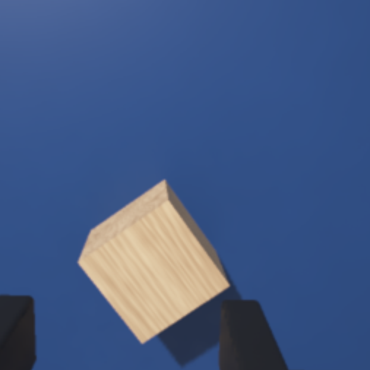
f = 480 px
Depth to the point at x=329, y=148, please.
roughly 11 inches
Depth to the point at x=79, y=218, please.
roughly 11 inches
Depth to the block at x=153, y=262, please.
roughly 9 inches
Depth to the point at x=16, y=263, please.
roughly 11 inches
Depth to the point at x=51, y=189, please.
roughly 11 inches
Depth to the point at x=171, y=312, please.
roughly 9 inches
